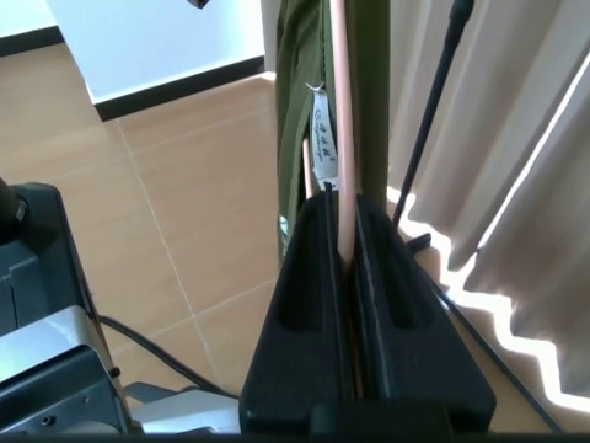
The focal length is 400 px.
1. What distance is the spot at pixel [95, 143] from the camera at? I need it in inches. Roughly is fine.
Along the camera's viewing axis, the spot at pixel [95, 143] is 68 inches out.
2. I want to know how far the spot at pixel [25, 321] is from the camera. I need it in inches. Roughly is fine.
From the lens, the spot at pixel [25, 321] is about 17 inches away.
3. Find the depth of the spot at pixel [76, 137]. I need it in inches. Roughly is fine.
The depth of the spot at pixel [76, 137] is 69 inches.
4. Which object, the spot at pixel [241, 332] or the spot at pixel [471, 122], has more distance to the camera?
For the spot at pixel [241, 332] versus the spot at pixel [471, 122], the deeper object is the spot at pixel [241, 332].
5. What depth would a depth sensor at the camera report for the spot at pixel [433, 139]? I need it in inches. Roughly is fine.
Measured from the camera, the spot at pixel [433, 139] is 43 inches away.
6. From the camera, how far is the spot at pixel [443, 199]? I need it in inches. Roughly is fine.
The distance between the lens and the spot at pixel [443, 199] is 46 inches.
